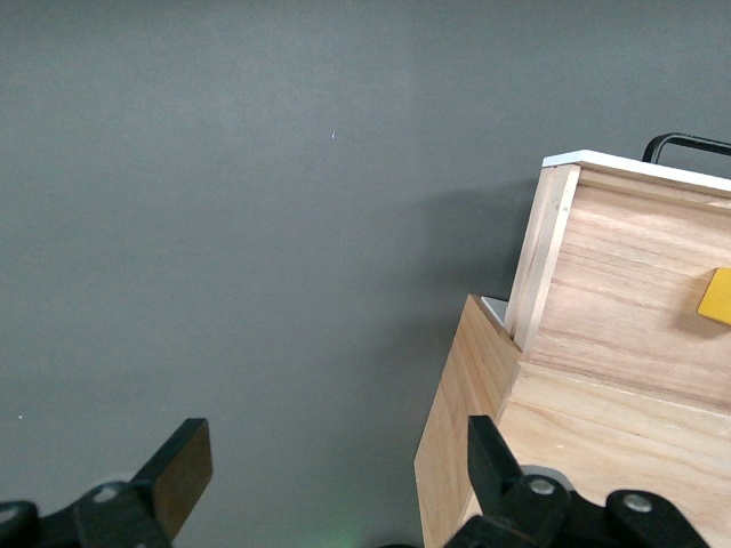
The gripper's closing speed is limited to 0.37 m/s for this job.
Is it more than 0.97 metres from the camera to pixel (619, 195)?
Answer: No.
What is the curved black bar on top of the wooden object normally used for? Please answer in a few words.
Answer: Gripping, to pull or lift
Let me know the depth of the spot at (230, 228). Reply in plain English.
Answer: Somewhere near 0.543 metres.
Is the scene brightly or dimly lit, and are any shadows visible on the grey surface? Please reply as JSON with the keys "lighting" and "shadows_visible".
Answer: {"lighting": "dim", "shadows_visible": true}
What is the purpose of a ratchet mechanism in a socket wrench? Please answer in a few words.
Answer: Allowing turning force in one direction only
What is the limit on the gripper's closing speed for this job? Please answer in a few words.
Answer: 0.37 m/s
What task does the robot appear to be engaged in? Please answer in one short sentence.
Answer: The gripper appears to be approaching a wooden box, possibly to manipulate it.
